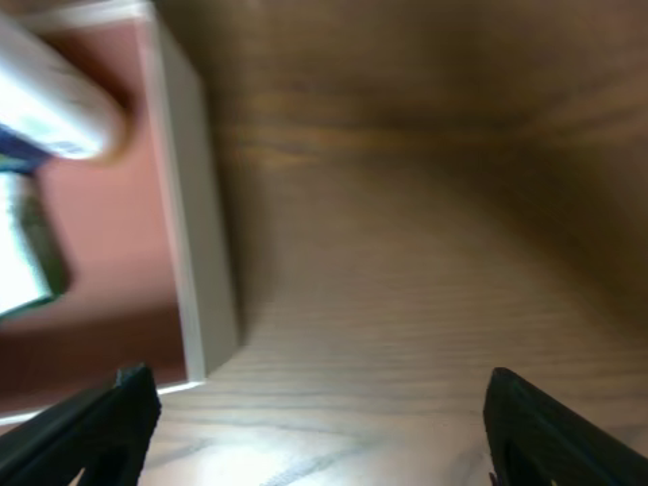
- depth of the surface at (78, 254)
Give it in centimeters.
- About 29.5 cm.
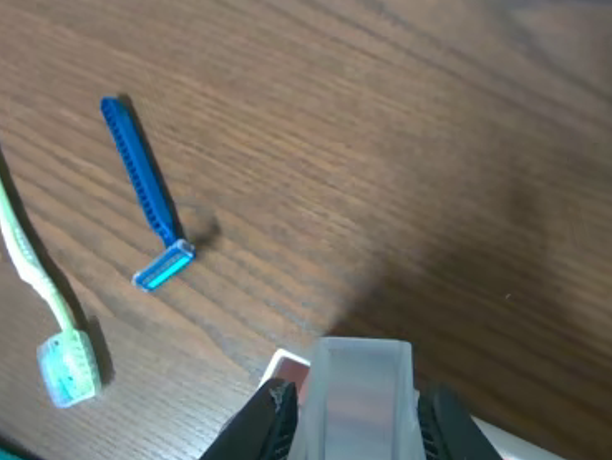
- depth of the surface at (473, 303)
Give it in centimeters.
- About 27.1 cm.
